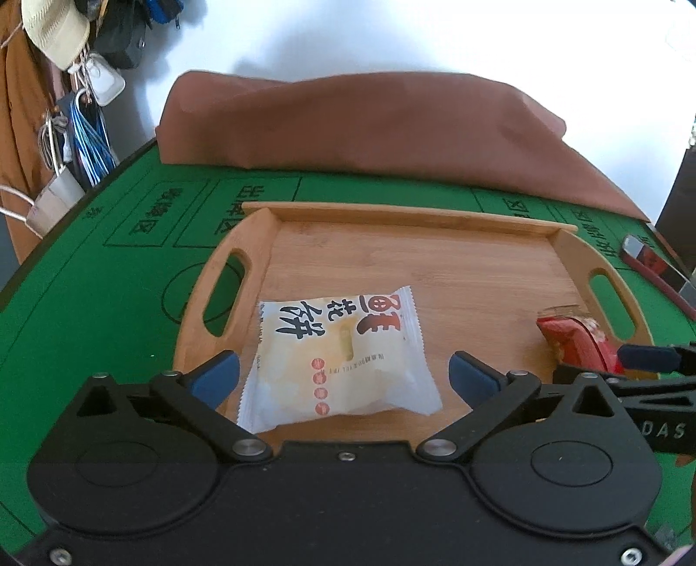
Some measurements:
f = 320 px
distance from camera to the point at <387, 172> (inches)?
16.8 inches
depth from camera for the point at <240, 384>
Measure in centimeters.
19.6 centimeters
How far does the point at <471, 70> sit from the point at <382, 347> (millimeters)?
887 millimeters
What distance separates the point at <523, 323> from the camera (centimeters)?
23.6 centimeters
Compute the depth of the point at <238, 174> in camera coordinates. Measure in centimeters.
44.1 centimeters
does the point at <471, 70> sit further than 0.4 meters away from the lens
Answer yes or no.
yes
